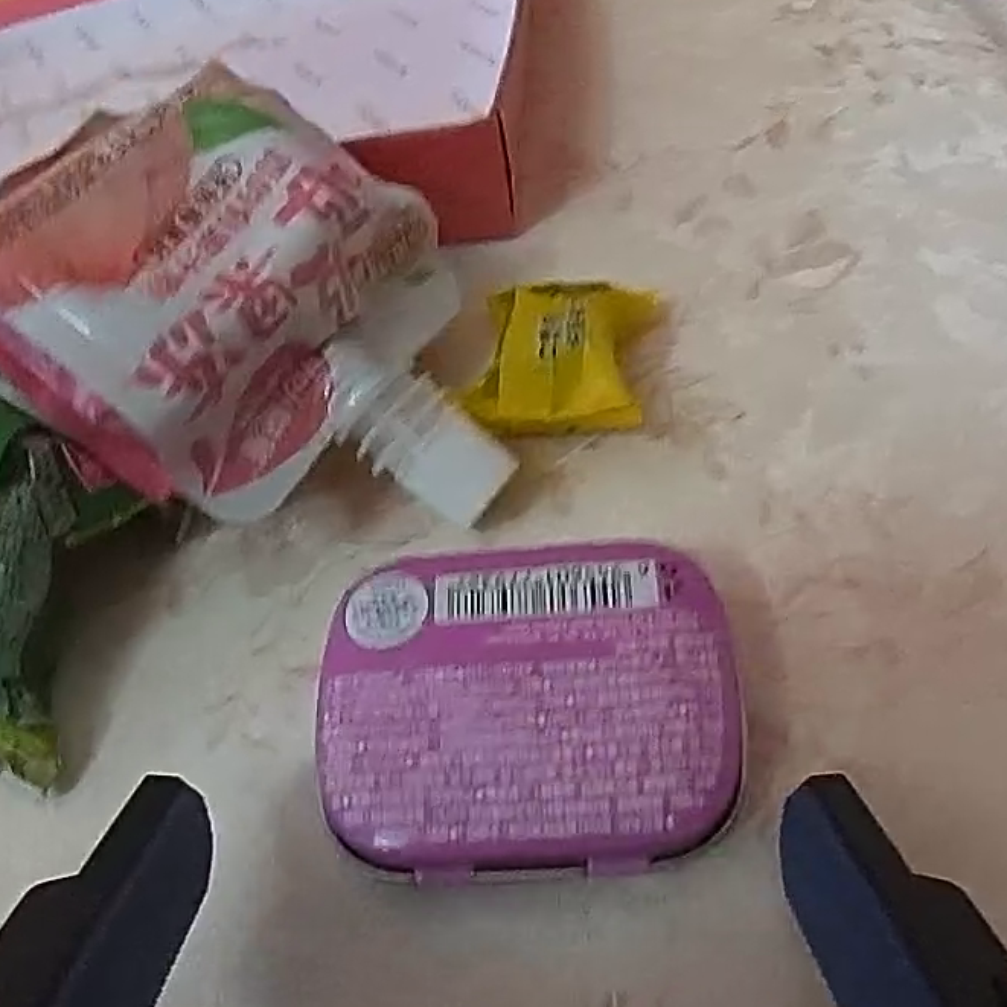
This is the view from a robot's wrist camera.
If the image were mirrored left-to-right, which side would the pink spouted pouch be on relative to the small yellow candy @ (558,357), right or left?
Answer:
Right
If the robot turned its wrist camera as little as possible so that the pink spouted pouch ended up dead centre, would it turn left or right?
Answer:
Left
